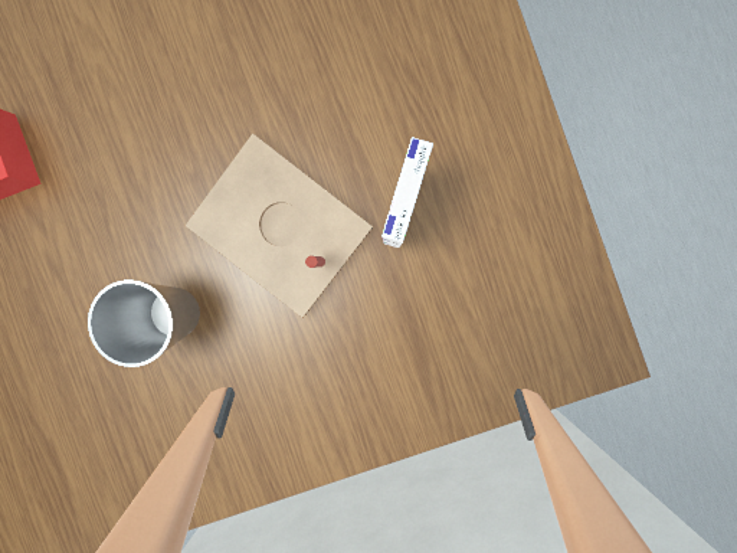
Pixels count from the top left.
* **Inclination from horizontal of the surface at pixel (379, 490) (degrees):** 90
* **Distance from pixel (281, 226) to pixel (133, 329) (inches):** 8
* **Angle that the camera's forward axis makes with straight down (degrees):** 4
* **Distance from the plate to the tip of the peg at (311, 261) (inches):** 2
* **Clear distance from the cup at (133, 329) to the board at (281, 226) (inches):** 2
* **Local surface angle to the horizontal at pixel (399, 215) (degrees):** 0
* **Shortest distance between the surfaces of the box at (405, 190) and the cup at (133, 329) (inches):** 8
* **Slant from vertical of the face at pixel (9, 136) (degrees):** 0
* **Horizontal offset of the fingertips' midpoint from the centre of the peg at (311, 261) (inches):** 3
